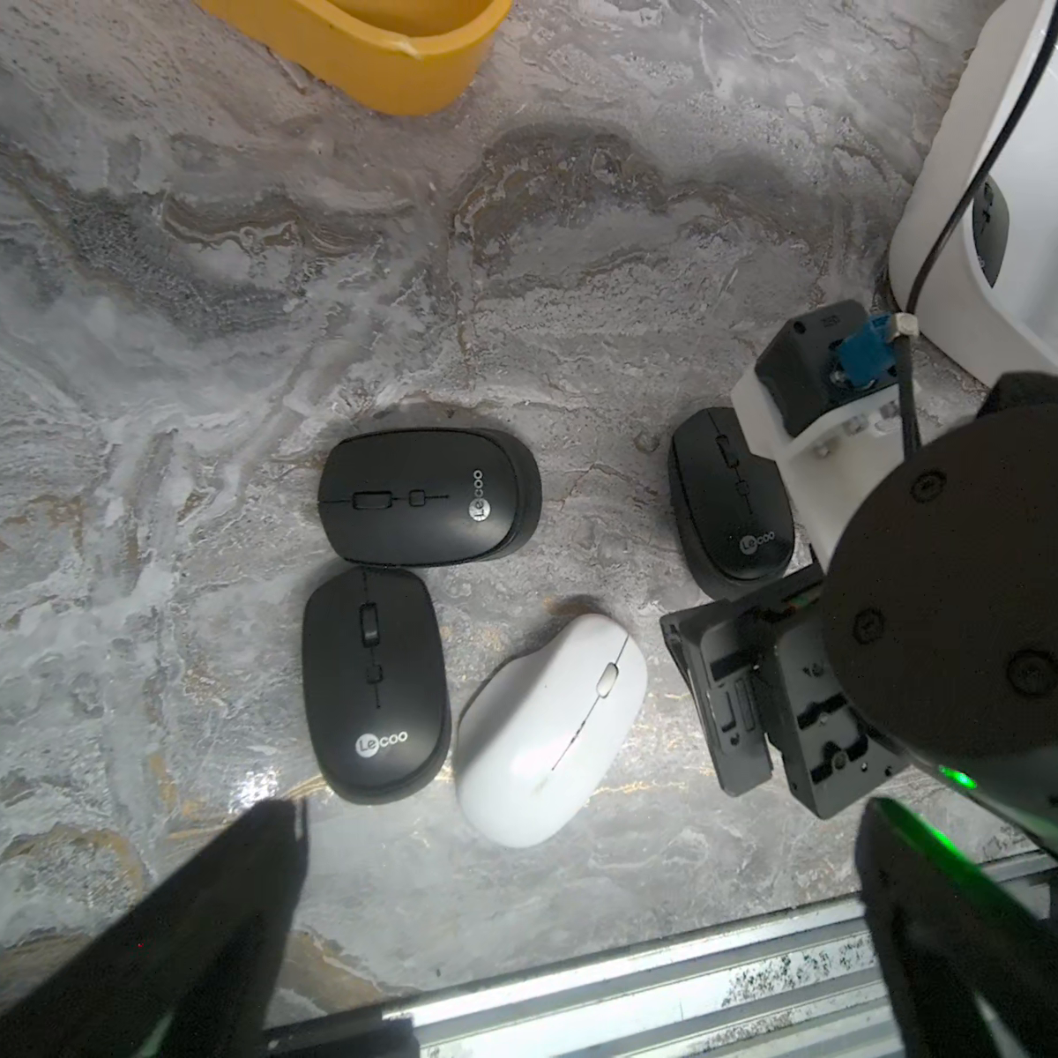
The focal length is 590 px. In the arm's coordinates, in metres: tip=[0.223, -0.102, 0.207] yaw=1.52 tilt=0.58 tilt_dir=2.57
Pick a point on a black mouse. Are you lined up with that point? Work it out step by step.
Black mouse: pixel (378, 711)
Going straight down, the gripper lands at: (456, 627)
Gap right in the picture: about -0.036 m
Gap up in the picture: about -0.026 m
Picture right, in the arm's axes = (cos(yaw), sin(yaw)) = (cos(1.52), sin(1.52)) = (0.051, 0.999)
Picture up, in the arm's axes = (-sin(yaw), cos(yaw)) = (-0.999, 0.051)
Move = gap right * picture right + gap up * picture up = -0.036 * (0.051, 0.999) + (-0.026) * (-0.999, 0.051) = (0.024, -0.037) m
Goal = tip + move = (0.223, -0.102) + (0.024, -0.037) = (0.247, -0.139) m
Length of the move = sqrt(0.024^2 + (-0.037)^2) = 0.044 m
Lined up (within 0.02 m)? 0.044 >= 0.02, so no
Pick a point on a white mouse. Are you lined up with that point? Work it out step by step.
White mouse: pixel (543, 729)
Going straight down, the gripper lands at: (456, 627)
Gap right in the picture: about 0.035 m
Gap up in the picture: about -0.039 m
Picture right, in the arm's axes = (cos(yaw), sin(yaw)) = (cos(1.52), sin(1.52)) = (0.051, 0.999)
Picture up, in the arm's axes = (-sin(yaw), cos(yaw)) = (-0.999, 0.051)
Move = gap right * picture right + gap up * picture up = 0.035 * (0.051, 0.999) + (-0.039) * (-0.999, 0.051) = (0.041, 0.033) m
Goal = tip + move = (0.223, -0.102) + (0.041, 0.033) = (0.264, -0.069) m
Length of the move = sqrt(0.041^2 + 0.033^2) = 0.053 m
Lined up (within 0.02 m)? 0.053 >= 0.02, so no
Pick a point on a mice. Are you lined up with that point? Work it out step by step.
Mice: pixel (426, 497)
Going straight down, the gripper lands at: (456, 627)
Gap right in the picture: about -0.016 m
Gap up in the picture: about 0.058 m
Picture right, in the arm's axes = (cos(yaw), sin(yaw)) = (cos(1.52), sin(1.52)) = (0.051, 0.999)
Picture up, in the arm's axes = (-sin(yaw), cos(yaw)) = (-0.999, 0.051)
Move = gap right * picture right + gap up * picture up = -0.016 * (0.051, 0.999) + 0.058 * (-0.999, 0.051) = (-0.059, -0.013) m
Goal = tip + move = (0.223, -0.102) + (-0.059, -0.013) = (0.164, -0.115) m
Length of the move = sqrt((-0.059)^2 + (-0.013)^2) = 0.060 m
Lined up (within 0.02 m)? 0.060 >= 0.02, so no
